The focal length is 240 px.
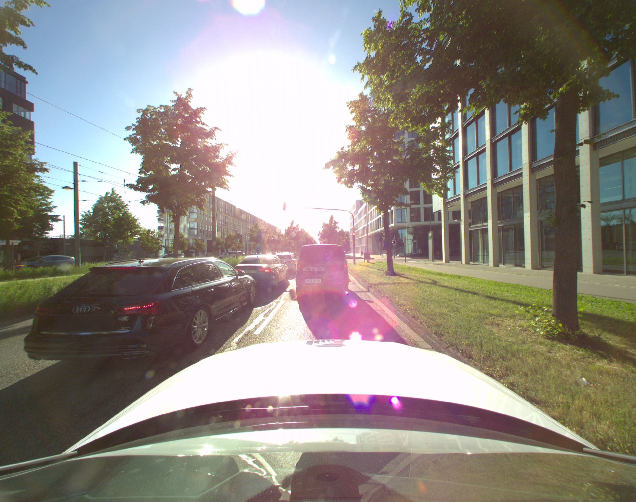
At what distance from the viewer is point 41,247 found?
1074 inches

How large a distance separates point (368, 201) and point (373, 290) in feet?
23.8

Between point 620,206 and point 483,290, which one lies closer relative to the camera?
point 483,290

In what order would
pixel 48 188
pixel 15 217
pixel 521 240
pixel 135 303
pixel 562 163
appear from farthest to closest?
pixel 521 240, pixel 48 188, pixel 15 217, pixel 562 163, pixel 135 303

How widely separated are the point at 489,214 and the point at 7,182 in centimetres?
3372

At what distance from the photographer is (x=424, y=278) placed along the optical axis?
11.7m

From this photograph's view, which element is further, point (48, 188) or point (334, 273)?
point (48, 188)

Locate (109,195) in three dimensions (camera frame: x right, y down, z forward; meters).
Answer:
(-30.67, -7.72, 34.18)

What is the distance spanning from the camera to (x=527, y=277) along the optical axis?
1240 cm

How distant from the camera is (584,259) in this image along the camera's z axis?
1328 centimetres

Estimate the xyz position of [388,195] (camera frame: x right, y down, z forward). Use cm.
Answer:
(369, -300, 1330)

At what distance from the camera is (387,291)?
792cm

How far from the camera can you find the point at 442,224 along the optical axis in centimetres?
2905

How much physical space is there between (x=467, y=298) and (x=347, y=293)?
352 cm

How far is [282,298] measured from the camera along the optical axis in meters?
7.80

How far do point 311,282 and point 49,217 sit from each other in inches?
1287

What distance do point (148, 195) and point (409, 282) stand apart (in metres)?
13.8

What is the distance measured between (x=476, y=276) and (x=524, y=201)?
8.36m

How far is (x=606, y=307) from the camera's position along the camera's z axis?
575cm

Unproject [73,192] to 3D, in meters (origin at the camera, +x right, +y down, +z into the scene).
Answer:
(-19.78, -4.47, 18.95)

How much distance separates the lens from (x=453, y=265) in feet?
76.5

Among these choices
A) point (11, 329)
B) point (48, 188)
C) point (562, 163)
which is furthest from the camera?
point (48, 188)

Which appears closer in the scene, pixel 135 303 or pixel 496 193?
pixel 135 303
